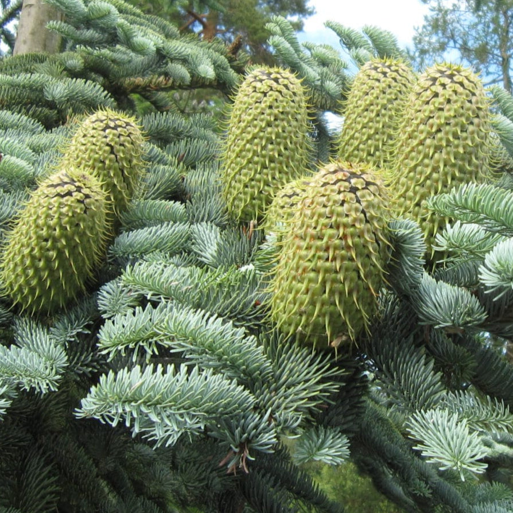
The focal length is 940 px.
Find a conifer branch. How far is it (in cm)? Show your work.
Location: (164, 400)
Endpoints: (82, 402), (252, 400)
Span in pixels = √((252 − 82)² + (402 − 400)²) = 170 px
True span ≈ 12.3 cm
Distance from the camera = focal length × true span ÷ span in pixels = 940 × 12.3 ÷ 170 = 68.0 cm
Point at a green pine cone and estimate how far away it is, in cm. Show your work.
Location: (333, 257)
Endpoints: (312, 344), (353, 164)
Span in pixels = √((353 − 312)² + (344 − 164)²) = 185 px
True span ≈ 14.4 cm
Distance from the camera = focal length × true span ÷ span in pixels = 940 × 14.4 ÷ 185 = 73.2 cm
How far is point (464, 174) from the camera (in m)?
0.84
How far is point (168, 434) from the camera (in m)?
0.68
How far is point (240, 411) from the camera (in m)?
0.70
